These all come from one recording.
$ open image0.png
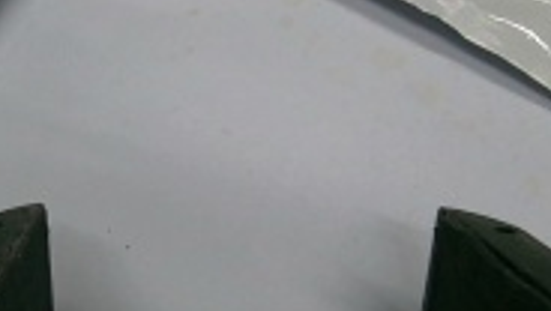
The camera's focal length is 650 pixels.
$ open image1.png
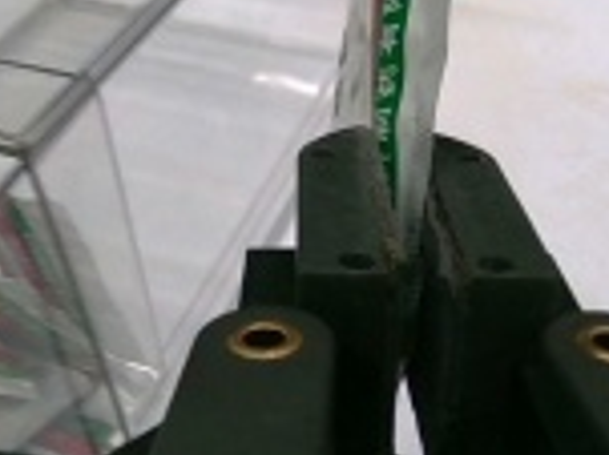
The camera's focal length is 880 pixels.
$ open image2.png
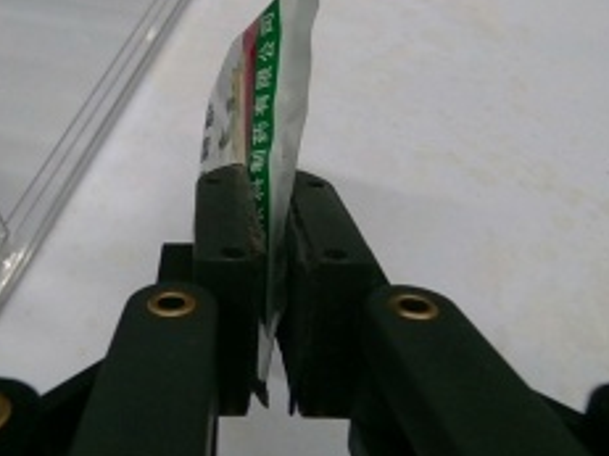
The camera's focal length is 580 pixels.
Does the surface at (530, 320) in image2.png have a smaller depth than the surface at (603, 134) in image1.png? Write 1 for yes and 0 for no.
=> 1
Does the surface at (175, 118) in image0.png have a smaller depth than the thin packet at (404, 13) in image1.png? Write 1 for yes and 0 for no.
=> 0
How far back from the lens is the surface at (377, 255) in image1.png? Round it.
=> About 8 cm
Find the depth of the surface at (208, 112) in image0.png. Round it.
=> About 13 cm
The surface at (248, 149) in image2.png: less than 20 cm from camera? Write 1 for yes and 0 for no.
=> 1
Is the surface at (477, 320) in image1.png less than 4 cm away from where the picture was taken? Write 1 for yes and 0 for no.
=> 0
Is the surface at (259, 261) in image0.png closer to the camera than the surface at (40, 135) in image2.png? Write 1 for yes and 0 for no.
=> 1
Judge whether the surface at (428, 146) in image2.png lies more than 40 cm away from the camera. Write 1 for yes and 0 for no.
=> 0
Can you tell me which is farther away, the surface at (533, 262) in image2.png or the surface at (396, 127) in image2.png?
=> The surface at (396, 127) in image2.png
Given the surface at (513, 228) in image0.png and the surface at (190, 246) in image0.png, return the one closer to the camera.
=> The surface at (513, 228) in image0.png
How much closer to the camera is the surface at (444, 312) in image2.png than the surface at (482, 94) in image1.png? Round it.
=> 25 cm
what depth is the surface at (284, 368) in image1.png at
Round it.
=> About 7 cm
